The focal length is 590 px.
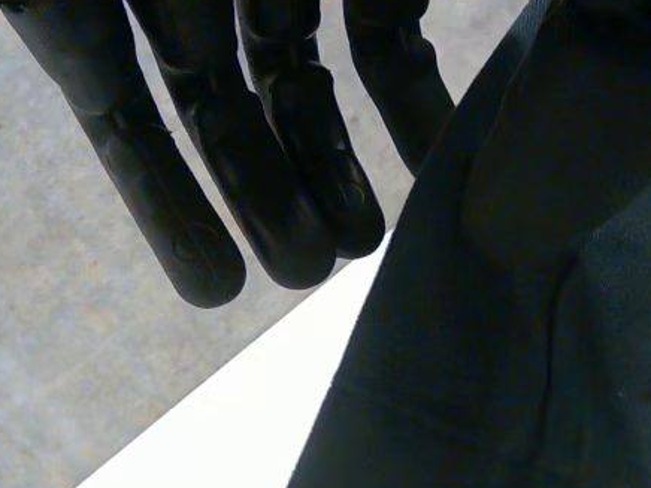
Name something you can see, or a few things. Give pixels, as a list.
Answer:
- shorts (600, 381)

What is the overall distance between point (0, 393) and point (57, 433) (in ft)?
0.267

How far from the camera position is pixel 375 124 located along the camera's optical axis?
0.799 meters

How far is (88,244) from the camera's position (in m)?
0.697

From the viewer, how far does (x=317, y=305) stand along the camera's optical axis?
76.4cm

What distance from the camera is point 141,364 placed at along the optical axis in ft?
2.424

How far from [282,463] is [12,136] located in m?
0.448

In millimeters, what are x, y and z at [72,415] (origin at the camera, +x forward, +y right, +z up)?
(719, -309, -211)

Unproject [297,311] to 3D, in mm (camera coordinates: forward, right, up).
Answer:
(782, -36, -90)

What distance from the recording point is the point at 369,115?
0.793 meters

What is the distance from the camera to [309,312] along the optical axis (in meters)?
0.759

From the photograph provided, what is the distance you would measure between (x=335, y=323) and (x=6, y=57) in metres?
0.450

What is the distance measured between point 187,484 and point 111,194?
0.337m

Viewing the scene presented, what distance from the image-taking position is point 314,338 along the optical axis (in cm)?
70.0

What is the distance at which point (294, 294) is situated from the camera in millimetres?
792
